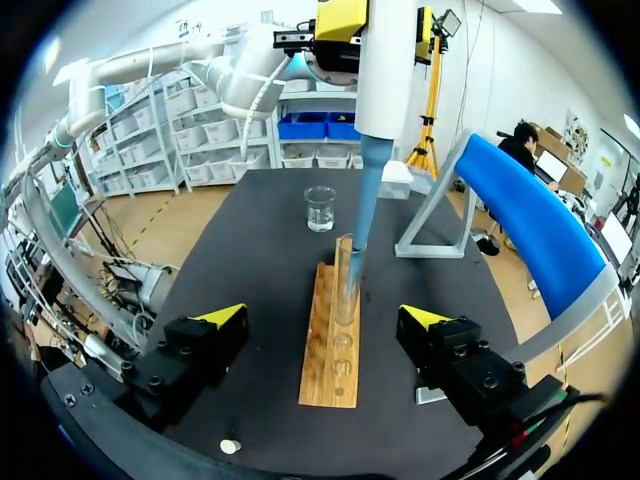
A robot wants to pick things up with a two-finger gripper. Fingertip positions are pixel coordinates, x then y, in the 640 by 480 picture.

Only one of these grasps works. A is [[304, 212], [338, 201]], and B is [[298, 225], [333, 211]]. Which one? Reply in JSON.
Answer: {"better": "A", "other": "slips"}

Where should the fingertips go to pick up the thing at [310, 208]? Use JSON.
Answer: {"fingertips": [[301, 206], [339, 205]]}

